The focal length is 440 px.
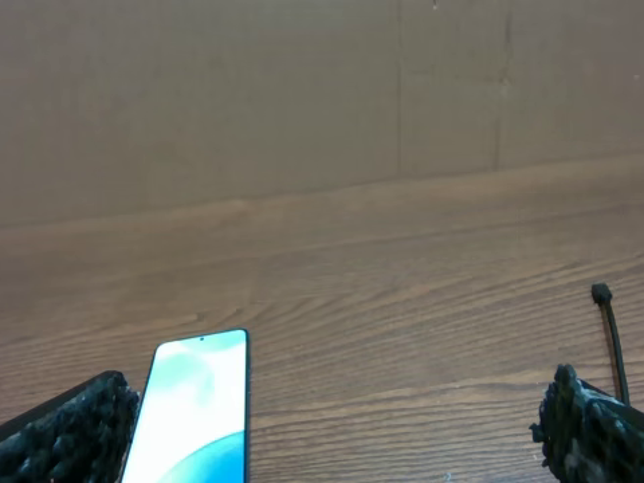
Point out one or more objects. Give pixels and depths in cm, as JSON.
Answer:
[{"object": "brown cardboard wall", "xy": [315, 93], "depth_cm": 57.1}]

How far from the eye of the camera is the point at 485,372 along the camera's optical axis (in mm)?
311

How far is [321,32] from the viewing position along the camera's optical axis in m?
0.538

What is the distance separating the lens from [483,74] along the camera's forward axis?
0.577 meters

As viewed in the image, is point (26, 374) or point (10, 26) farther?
point (10, 26)

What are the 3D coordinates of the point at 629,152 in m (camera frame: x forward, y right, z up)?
(0.645, 0.477, 0.138)

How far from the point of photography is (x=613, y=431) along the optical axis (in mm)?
73

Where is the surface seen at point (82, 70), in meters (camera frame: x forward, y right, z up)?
(0.538, -0.289, 0.207)

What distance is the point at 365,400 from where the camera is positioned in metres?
0.302

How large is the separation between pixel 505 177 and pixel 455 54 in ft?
0.597

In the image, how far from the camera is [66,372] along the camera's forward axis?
1.179 ft

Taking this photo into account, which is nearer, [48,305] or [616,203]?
[48,305]

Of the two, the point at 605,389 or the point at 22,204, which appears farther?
the point at 22,204

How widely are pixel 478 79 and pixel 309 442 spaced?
1.671 ft

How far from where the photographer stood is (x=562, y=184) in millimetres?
569

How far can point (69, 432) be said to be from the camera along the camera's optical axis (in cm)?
7.7

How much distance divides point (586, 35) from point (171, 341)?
633 mm

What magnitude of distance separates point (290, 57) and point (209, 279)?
296mm
